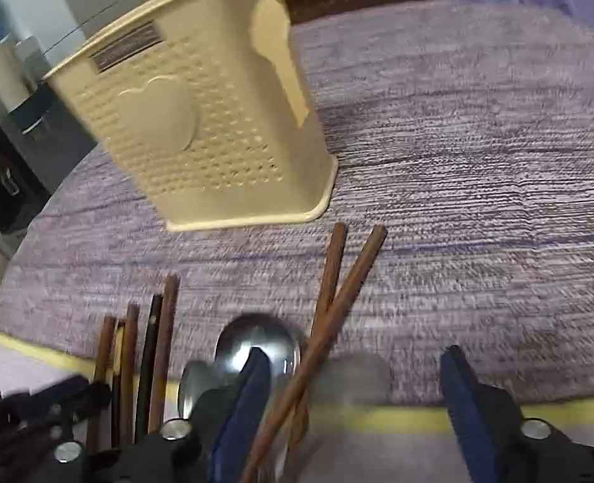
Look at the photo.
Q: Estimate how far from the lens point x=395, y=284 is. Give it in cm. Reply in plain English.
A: Relative to the camera, point x=395, y=284 sits at a depth of 19.1 cm.
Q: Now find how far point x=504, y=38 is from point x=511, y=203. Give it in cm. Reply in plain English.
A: The direct distance between point x=511, y=203 and point x=504, y=38 works out to 24.5 cm.
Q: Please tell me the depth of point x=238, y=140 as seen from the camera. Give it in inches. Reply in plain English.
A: Point x=238, y=140 has a depth from the camera of 8.1 in.
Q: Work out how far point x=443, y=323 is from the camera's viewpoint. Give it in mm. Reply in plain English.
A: The camera is separated from point x=443, y=323 by 167 mm.
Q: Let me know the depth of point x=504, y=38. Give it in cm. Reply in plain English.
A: Along the camera's viewing axis, point x=504, y=38 is 31.8 cm out.
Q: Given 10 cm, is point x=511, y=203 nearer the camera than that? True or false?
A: False
